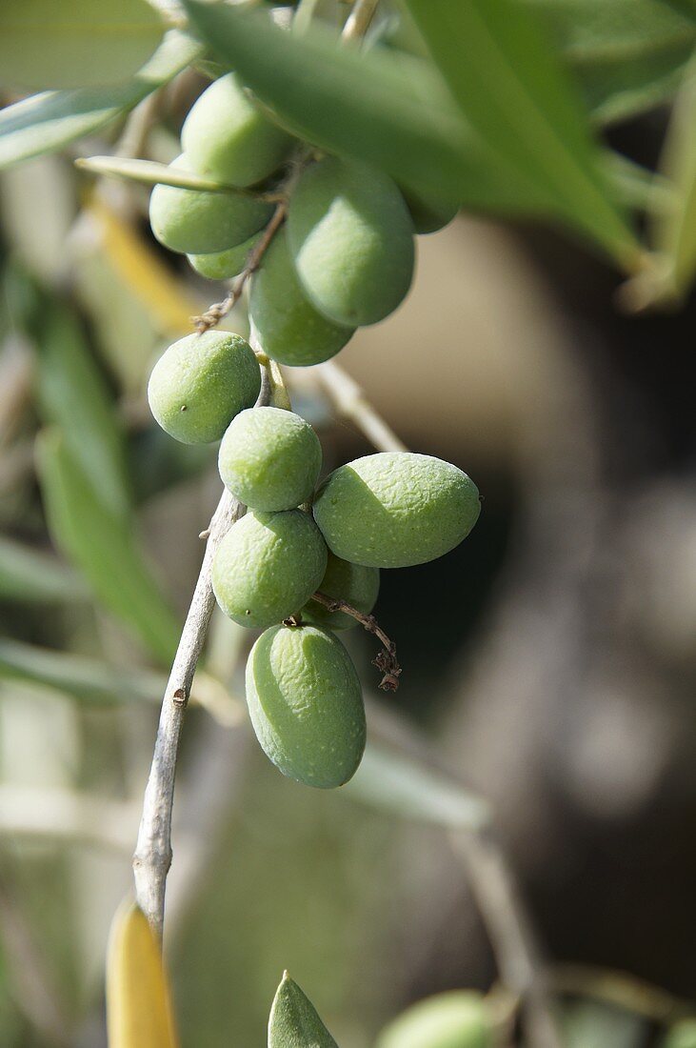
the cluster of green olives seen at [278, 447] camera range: 187 mm
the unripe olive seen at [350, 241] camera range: 181 mm
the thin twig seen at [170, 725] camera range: 182 mm
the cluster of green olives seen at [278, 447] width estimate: 38 mm
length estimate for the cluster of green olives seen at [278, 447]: 93 mm
